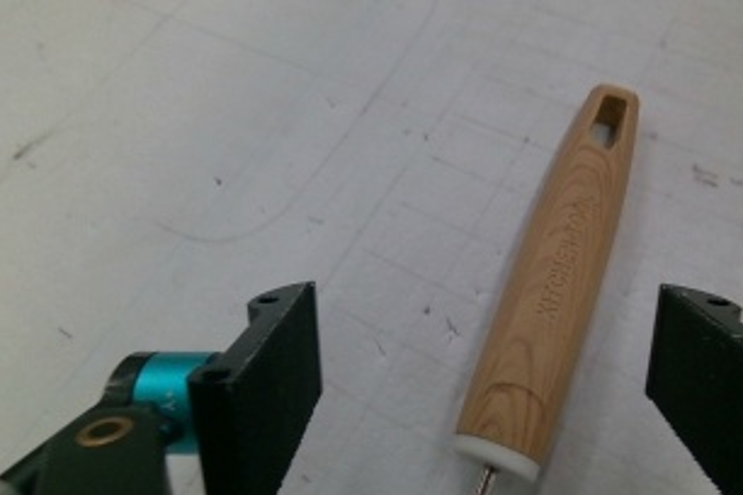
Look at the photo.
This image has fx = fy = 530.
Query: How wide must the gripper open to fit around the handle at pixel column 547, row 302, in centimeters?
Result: Roughly 2.2 cm.
